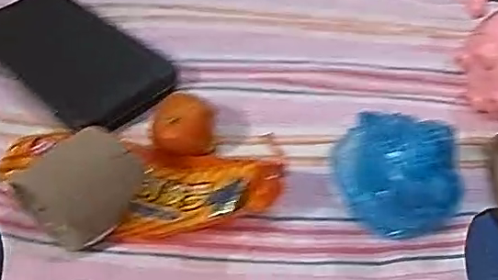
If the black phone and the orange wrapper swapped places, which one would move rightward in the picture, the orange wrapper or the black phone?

the black phone

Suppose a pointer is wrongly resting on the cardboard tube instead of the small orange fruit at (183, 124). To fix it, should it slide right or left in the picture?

right

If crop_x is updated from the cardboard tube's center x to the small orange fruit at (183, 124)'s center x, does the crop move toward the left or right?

right

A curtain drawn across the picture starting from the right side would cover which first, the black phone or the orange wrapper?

the orange wrapper

